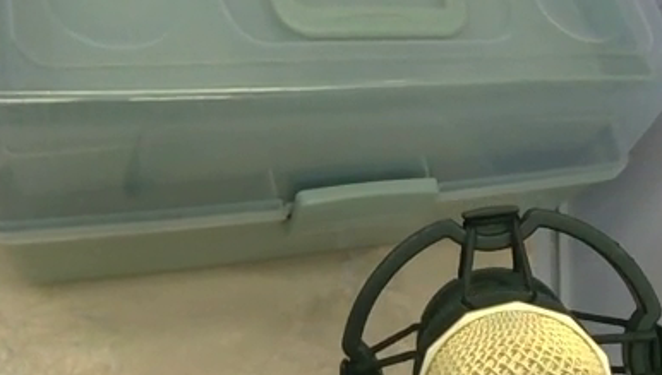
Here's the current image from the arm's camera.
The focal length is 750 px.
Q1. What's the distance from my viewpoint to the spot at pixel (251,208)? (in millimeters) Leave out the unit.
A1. 443

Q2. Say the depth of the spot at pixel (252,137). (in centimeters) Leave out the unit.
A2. 39.5

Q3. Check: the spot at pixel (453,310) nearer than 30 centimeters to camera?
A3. yes

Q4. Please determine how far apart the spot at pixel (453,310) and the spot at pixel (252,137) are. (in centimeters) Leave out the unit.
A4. 21.5

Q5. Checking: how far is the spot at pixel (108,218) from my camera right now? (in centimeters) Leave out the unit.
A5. 42.1

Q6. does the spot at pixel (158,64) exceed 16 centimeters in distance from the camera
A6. yes

